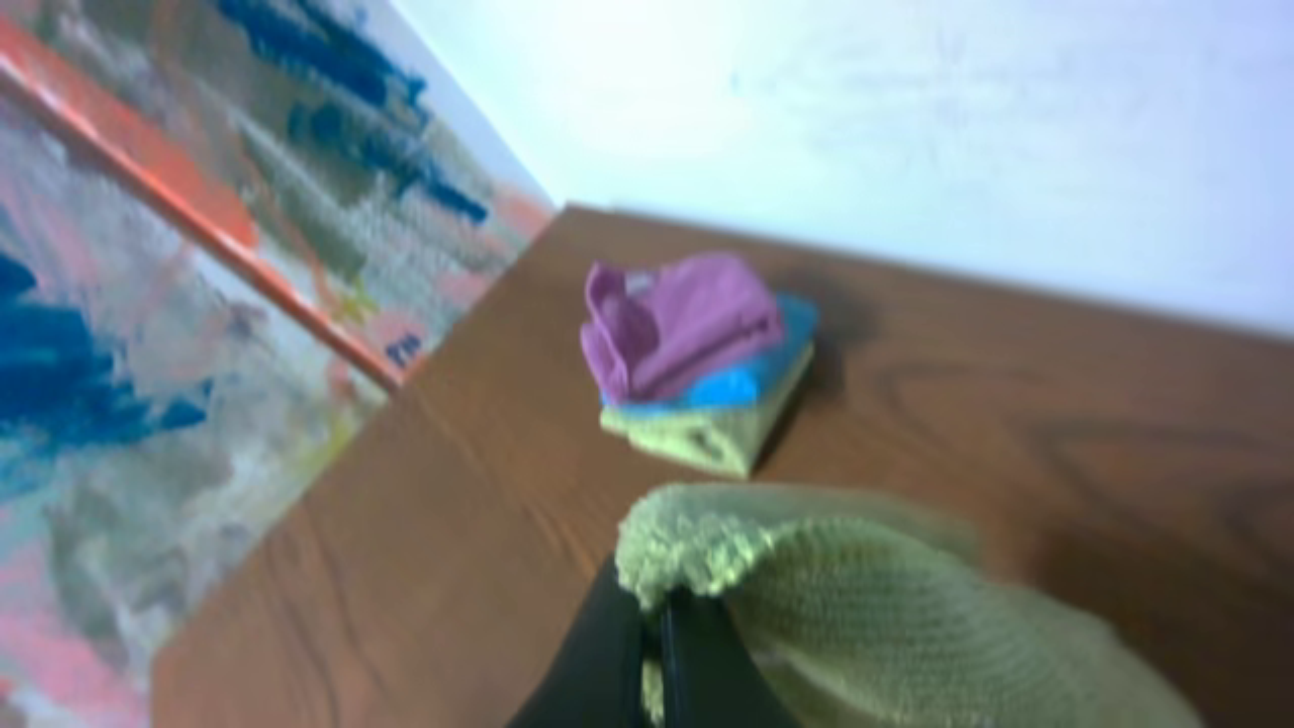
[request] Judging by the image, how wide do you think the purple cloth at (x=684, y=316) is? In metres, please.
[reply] 0.161m
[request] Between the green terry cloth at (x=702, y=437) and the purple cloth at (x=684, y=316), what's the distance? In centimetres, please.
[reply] 9.5cm
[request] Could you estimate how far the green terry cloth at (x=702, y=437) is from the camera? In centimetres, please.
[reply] 51.1cm
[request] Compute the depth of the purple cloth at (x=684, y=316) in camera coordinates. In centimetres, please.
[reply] 50.6cm
